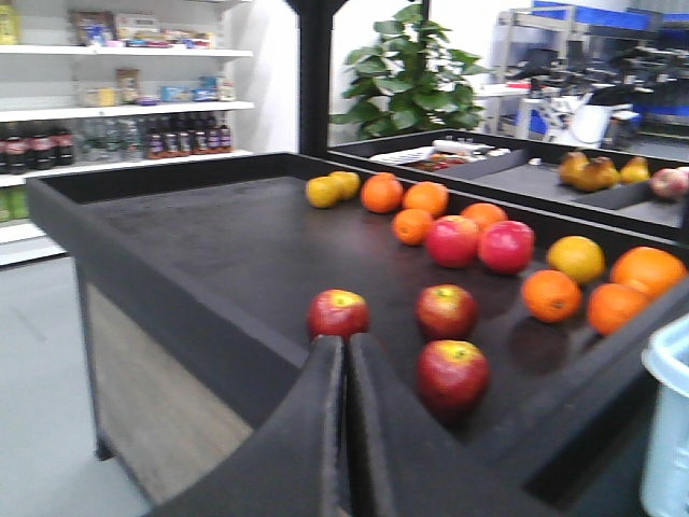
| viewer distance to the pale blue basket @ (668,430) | 39.4 centimetres |
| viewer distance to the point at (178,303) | 67.3 centimetres |
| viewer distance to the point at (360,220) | 120.6 centimetres |
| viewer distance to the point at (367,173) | 137.6 centimetres |
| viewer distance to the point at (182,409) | 90.8 centimetres |
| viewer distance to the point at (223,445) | 81.0 centimetres |
